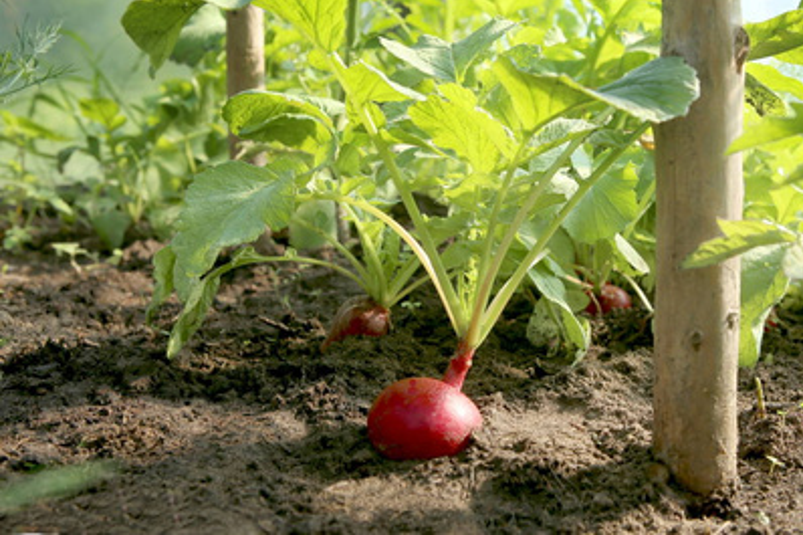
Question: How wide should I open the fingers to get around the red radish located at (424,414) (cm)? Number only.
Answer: 3.6

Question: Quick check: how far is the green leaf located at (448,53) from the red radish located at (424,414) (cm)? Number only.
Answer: 13.7

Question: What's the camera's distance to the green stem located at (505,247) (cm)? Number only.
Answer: 48.3

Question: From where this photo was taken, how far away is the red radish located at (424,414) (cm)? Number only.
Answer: 46.3

